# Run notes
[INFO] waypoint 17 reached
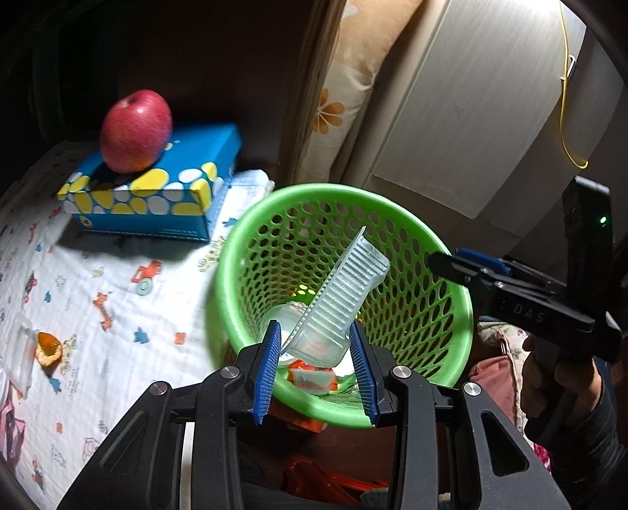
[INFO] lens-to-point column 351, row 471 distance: 58 cm.
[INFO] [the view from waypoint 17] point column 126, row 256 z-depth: 23 cm.
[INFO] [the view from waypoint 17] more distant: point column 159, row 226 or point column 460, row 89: Point column 460, row 89.
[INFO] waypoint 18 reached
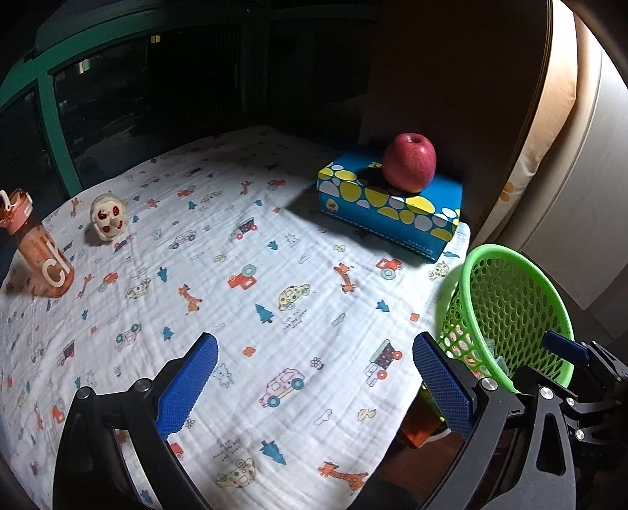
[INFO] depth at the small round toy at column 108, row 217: 31 cm.
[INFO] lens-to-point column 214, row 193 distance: 44 cm.
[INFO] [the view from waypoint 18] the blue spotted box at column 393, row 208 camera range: 32 cm.
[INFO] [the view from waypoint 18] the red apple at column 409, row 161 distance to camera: 28 cm.
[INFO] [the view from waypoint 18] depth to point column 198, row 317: 28 cm.
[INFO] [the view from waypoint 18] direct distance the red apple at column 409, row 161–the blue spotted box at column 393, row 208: 7 cm.
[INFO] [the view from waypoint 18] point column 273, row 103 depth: 67 cm.
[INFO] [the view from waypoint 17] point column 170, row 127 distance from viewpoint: 19 cm.
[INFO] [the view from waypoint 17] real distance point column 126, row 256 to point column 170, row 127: 16 cm.
